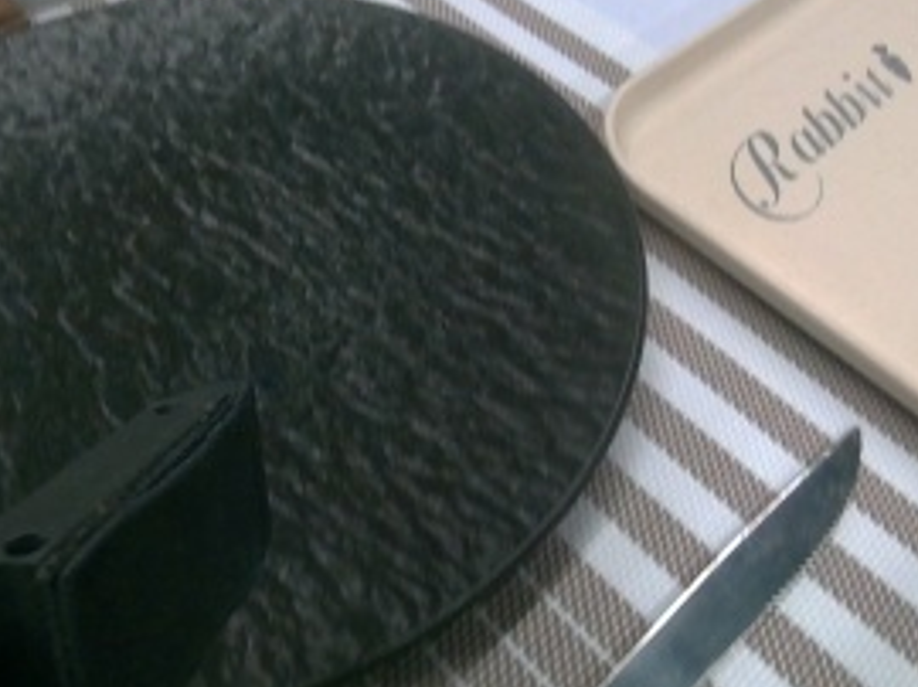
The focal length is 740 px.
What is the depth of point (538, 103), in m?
0.21
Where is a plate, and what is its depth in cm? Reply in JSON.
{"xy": [256, 185], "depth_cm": 20.2}
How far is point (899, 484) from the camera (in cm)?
17.9
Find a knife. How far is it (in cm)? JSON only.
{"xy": [691, 634], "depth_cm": 15.5}
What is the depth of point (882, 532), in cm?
17.2
